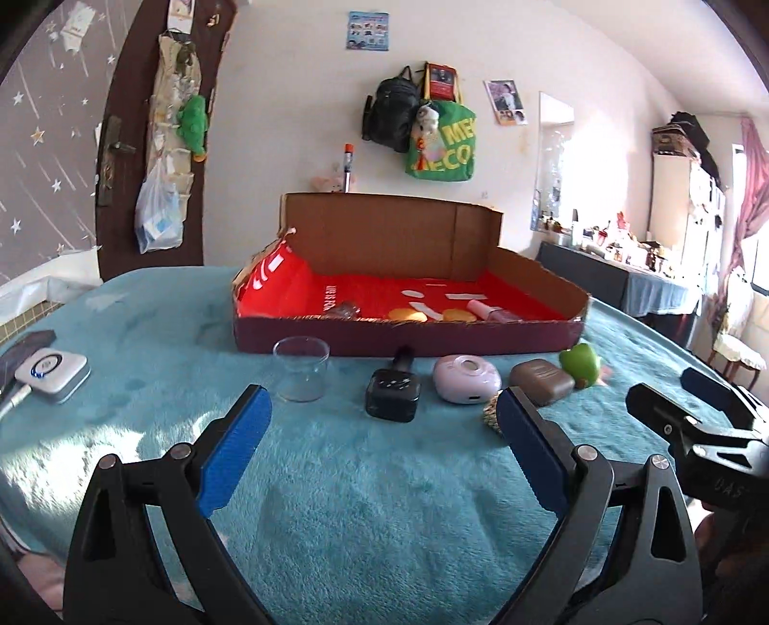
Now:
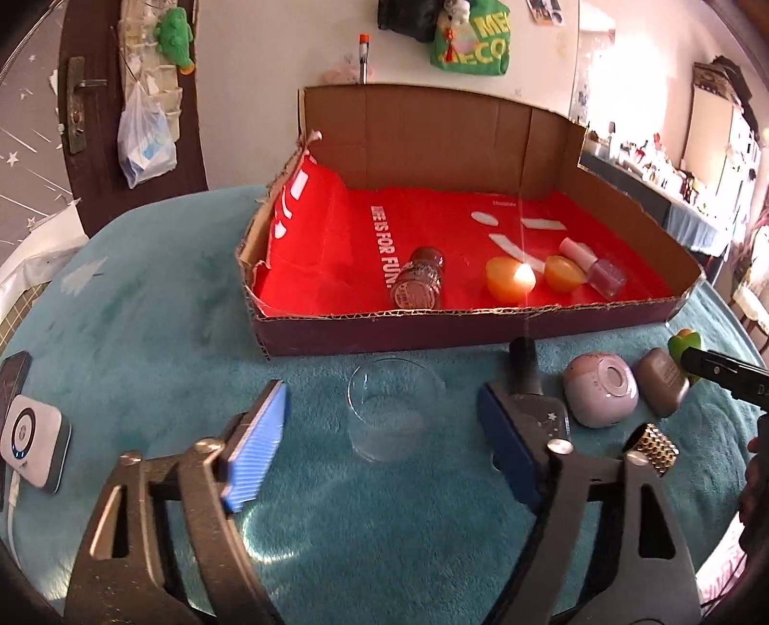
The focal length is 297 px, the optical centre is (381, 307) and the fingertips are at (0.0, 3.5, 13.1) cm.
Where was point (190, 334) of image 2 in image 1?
[189, 339]
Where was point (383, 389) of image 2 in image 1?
[306, 370]
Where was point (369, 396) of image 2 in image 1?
[296, 372]
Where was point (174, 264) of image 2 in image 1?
[180, 306]
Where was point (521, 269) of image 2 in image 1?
[418, 313]
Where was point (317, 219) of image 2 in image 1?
[285, 285]
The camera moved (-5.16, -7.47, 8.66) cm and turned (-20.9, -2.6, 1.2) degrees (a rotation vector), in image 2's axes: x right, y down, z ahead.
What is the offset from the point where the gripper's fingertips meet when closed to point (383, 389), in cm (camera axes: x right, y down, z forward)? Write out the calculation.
Match in image 1: (306, 370)
Lens distortion: small
With the camera's turn undone = (306, 370) rotated by (20.9, 2.6, -1.2) degrees = (321, 262)
Parallax in y = 262 - 389 = -127 px
Pixels from centre = 262 - 307 = -45 px
Depth = (focal length × move down - pixels from centre × move ahead) / parallax = (297 × (-7.47) - (-45) × 8.66) / (-127) = (-2218.59 - (-389.7)) / (-127) = -1828.89 / (-127) = 14.4 cm
Right of the camera = (x - centre x) × depth / focal length = (383 - 381) × 14.4 / 297 = 0.1 cm
Down from the camera = (y - centre y) × depth / focal length = (389 - 307) × 14.4 / 297 = 4.0 cm
From the fingertips = (right, down, depth) - fingertips = (0.1, 4.0, 14.4) - (0.0, 3.5, 13.1) = (0.1, 0.5, 1.3) cm
Between the fingers? maybe
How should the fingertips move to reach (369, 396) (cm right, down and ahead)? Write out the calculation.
Match in image 1: (296, 372)
Lens distortion: small
With the camera's turn undone = (296, 372) rotated by (20.9, 2.6, -1.2) degrees = (312, 264)
Parallax in y = 264 - 396 = -132 px
Pixels from centre = 264 - 307 = -43 px
Depth = (focal length × move down - pixels from centre × move ahead) / parallax = (297 × (-7.47) - (-43) × 8.66) / (-132) = (-2218.59 - (-372.38)) / (-132) = -1846.21 / (-132) = 14.0 cm
Right of the camera = (x - centre x) × depth / focal length = (369 - 381) × 14.0 / 297 = -0.6 cm
Down from the camera = (y - centre y) × depth / focal length = (396 - 307) × 14.0 / 297 = 4.2 cm
From the fingertips = (right, down, depth) - fingertips = (-0.6, 4.2, 14.0) - (0.0, 3.5, 13.1) = (-0.6, 0.7, 0.9) cm
Between the fingers? maybe
